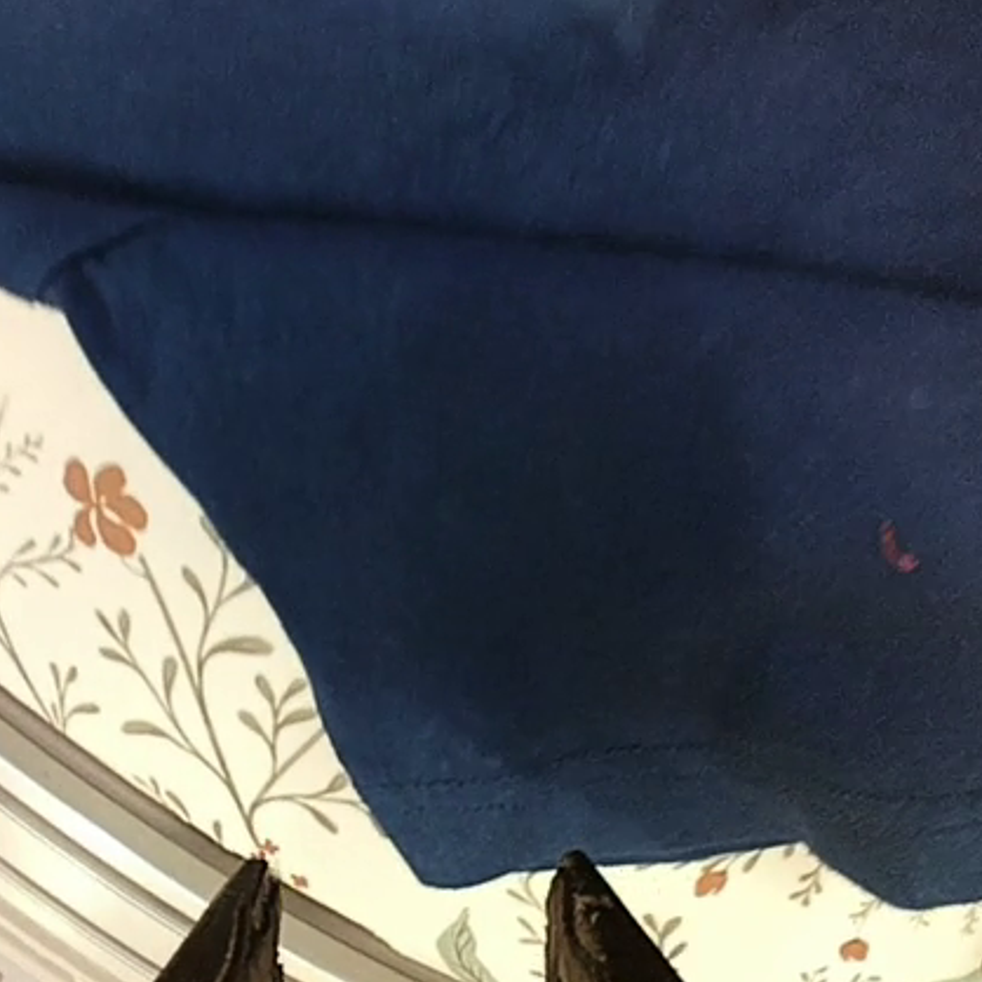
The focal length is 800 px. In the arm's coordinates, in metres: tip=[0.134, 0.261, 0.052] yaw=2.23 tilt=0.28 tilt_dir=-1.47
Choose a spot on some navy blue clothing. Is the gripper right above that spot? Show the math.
Navy blue clothing: at (628, 313)
Spot straight below the gripper: (461, 739)
Offset right in the picture: about 0.022 m
Offset up in the picture: about 0.069 m
Picture right, in the arm's axes = (cos(yaw), sin(yaw)) = (cos(2.23), sin(2.23)) = (-0.612, 0.790)
Picture up, in the arm's axes = (-sin(yaw), cos(yaw)) = (-0.790, -0.612)
Move = offset right * picture right + offset up * picture up = 0.022 * (-0.612, 0.790) + 0.069 * (-0.790, -0.612) = (-0.068, -0.025) m
New position = tip + move = (0.134, 0.261) + (-0.068, -0.025) = (0.066, 0.236) m
Distance to move = sqrt((-0.068)^2 + (-0.025)^2) = 0.072 m
Lined up (within 0.02 m)? 0.072 >= 0.02, so no
